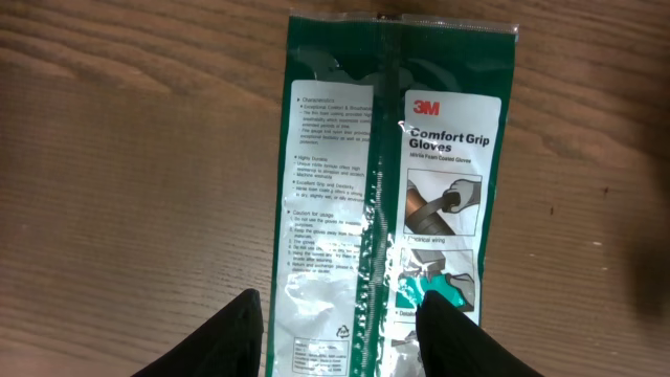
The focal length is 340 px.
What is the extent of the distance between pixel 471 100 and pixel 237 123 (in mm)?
145

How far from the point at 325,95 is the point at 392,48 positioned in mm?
49

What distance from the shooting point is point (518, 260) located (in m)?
0.223

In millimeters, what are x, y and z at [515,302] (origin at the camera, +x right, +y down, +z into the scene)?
(118, 75, 224)

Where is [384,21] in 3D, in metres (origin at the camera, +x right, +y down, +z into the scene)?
(0.029, -0.102, 0.206)

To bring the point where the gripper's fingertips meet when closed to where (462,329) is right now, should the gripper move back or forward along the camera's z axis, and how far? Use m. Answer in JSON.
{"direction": "back", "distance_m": 0.026}

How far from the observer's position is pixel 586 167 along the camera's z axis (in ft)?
0.721

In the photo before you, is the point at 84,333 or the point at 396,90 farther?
the point at 84,333

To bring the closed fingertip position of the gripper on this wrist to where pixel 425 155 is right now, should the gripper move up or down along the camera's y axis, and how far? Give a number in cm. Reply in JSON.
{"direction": "up", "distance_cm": 5.4}

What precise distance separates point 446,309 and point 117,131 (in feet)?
0.729

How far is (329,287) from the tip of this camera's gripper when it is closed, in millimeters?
117

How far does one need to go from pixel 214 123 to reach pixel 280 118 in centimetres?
4.2

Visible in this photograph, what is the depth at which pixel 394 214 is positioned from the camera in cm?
20.2

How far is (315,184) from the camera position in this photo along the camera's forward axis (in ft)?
0.673

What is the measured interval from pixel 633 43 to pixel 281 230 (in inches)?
10.03

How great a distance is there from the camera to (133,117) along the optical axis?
213mm

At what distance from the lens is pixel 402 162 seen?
0.201m

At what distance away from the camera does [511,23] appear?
214 millimetres

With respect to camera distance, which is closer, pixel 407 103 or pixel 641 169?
pixel 407 103

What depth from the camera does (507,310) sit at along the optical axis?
0.224 metres

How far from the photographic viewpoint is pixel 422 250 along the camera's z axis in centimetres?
20.4

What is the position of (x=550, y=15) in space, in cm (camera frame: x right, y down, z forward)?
(13.5, -11.1, 21.4)

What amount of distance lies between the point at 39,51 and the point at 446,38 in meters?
0.252

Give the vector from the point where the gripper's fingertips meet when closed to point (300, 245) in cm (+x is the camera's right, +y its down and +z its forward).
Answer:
(-2.2, 0.1, 11.4)
